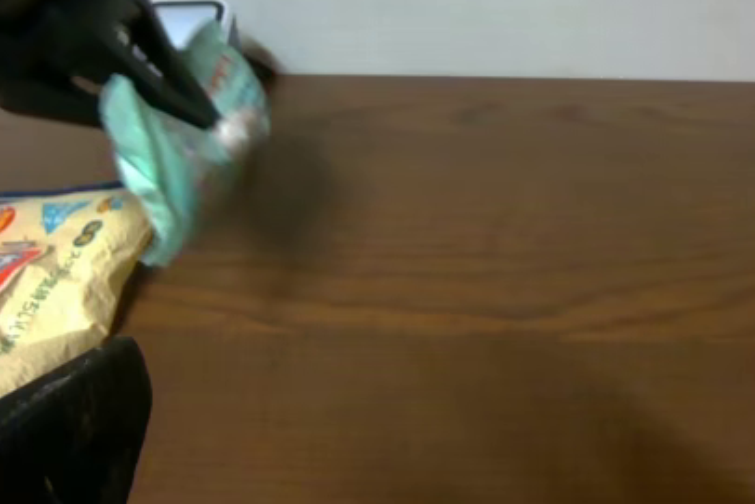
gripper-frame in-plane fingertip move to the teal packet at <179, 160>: 4.4 inches to the left / 1.2 inches down.
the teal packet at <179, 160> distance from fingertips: 7.8 inches.
